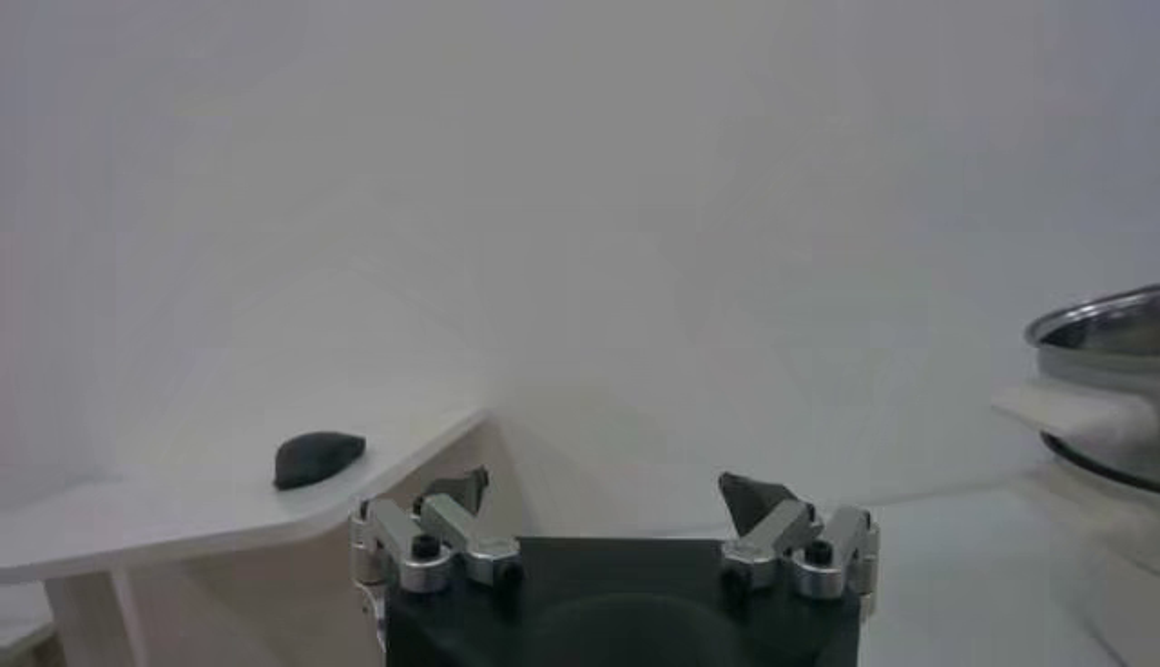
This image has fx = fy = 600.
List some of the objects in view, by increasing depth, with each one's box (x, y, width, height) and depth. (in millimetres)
- white pot with lid: [993, 285, 167, 380]; 328 mm
- black computer mouse: [274, 431, 92, 58]; 554 mm

